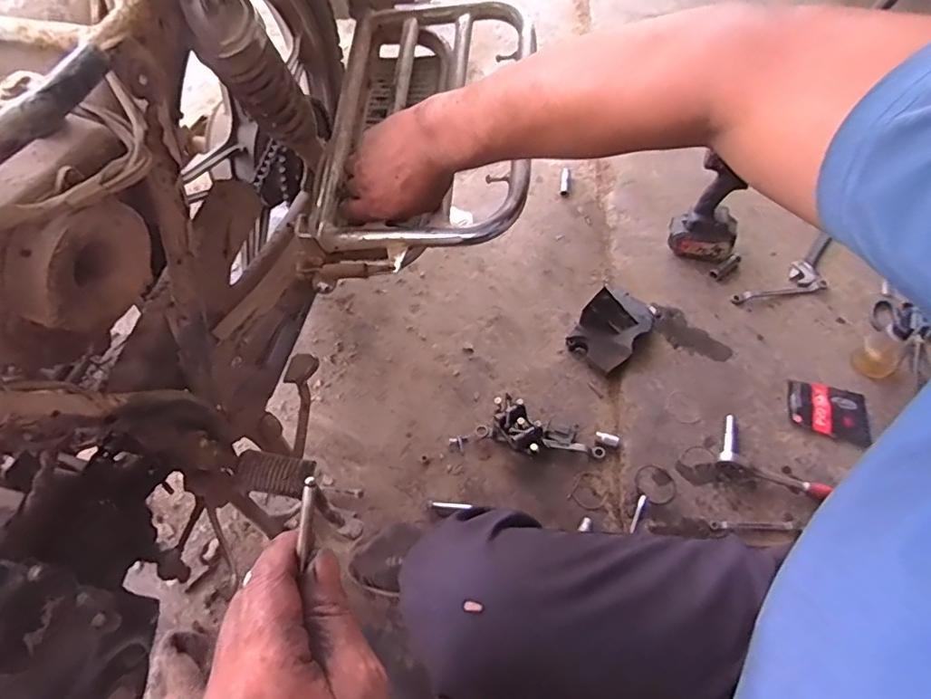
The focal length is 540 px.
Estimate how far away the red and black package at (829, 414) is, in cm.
94.0
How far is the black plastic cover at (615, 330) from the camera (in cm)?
101.4
